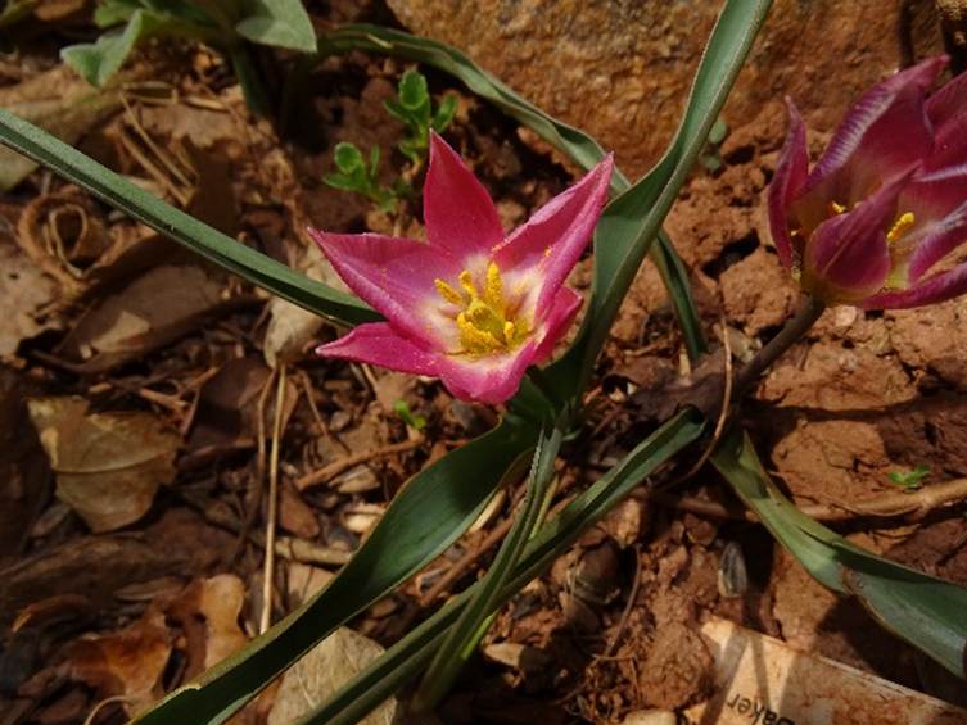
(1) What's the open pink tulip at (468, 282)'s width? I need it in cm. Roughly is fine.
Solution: approximately 6 centimeters
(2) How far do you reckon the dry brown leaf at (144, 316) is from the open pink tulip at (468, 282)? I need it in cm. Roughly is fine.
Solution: approximately 12 centimeters
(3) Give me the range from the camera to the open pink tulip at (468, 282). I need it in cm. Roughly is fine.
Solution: approximately 27 centimeters
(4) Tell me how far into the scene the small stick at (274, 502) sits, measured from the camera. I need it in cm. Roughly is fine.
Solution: approximately 33 centimeters
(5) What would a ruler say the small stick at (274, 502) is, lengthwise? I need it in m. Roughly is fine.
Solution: approximately 0.07 meters
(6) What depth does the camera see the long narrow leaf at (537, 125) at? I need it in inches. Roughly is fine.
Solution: approximately 12 inches
